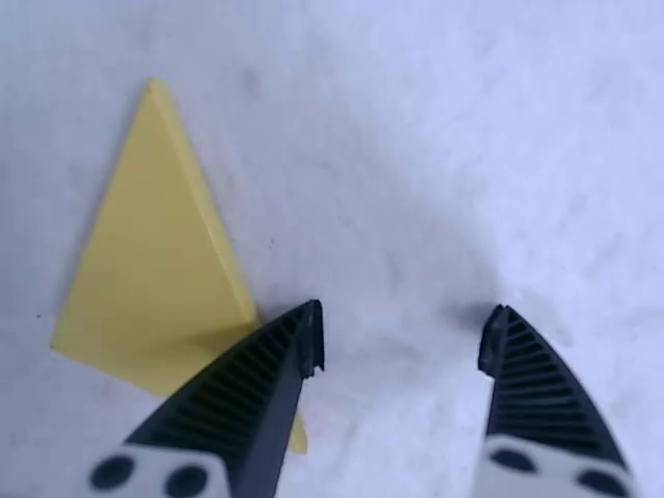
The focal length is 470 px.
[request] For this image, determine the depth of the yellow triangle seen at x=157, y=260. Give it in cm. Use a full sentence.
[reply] The yellow triangle seen at x=157, y=260 sits 11.5 cm from the camera.
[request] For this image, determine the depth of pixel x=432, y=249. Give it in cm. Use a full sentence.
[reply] Pixel x=432, y=249 sits 12.1 cm from the camera.
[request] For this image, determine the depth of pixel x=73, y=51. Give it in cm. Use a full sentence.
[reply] Pixel x=73, y=51 sits 10.3 cm from the camera.
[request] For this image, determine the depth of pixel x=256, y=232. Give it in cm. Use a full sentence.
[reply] Pixel x=256, y=232 sits 11.5 cm from the camera.
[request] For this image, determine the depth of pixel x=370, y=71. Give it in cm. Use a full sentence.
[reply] Pixel x=370, y=71 sits 10.9 cm from the camera.
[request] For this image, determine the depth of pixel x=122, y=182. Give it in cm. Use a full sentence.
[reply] Pixel x=122, y=182 sits 10.9 cm from the camera.
